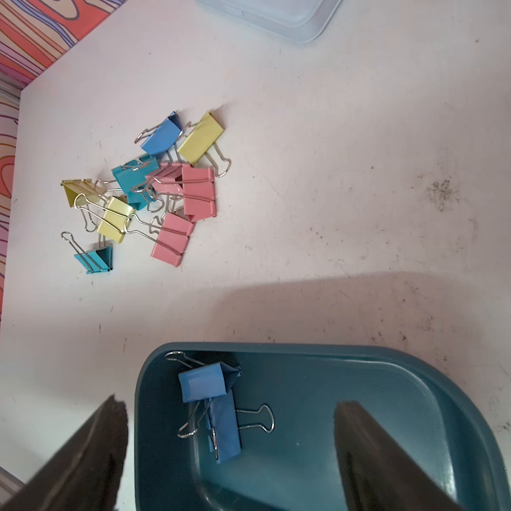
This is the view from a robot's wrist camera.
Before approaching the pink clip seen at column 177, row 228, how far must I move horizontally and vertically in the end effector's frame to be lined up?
In the end effector's frame, pointing the fingers straight at the pink clip seen at column 177, row 228 calls for a shift of 7.1 cm to the left and 3.2 cm down.

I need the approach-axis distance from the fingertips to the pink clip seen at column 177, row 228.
Depth-wise, along the approach, the pink clip seen at column 177, row 228 lies in front of the fingers by 24.2 cm.

